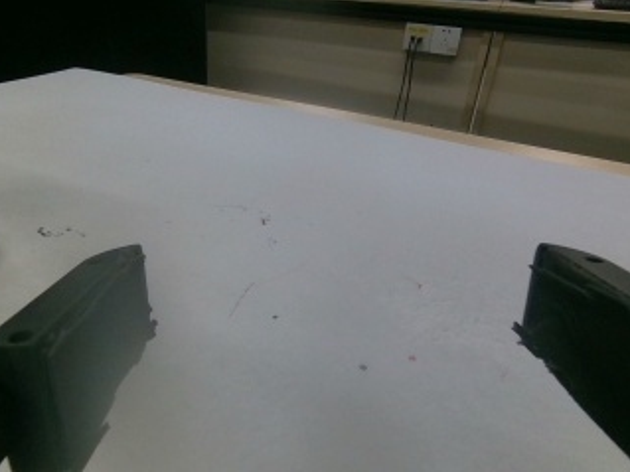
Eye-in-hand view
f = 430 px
Distance of the point at (172, 46) from the lens? 1380 millimetres.
Let me know how far beyond the point at (143, 415) the point at (370, 95) sits along the viewing direction. 1385 millimetres.
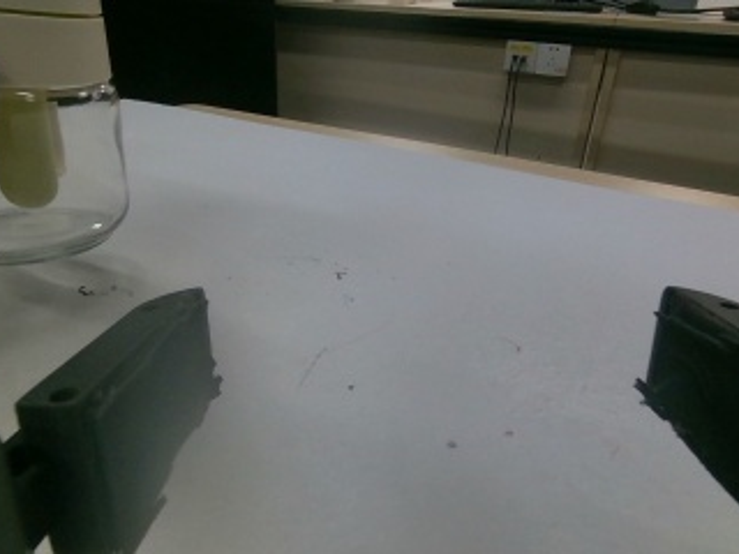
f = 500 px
Distance of the point at (352, 151) from the lens? 472 millimetres.
Let me know how far beyond the point at (513, 421) the point at (571, 319) sits along the viewing direction. 57 millimetres.
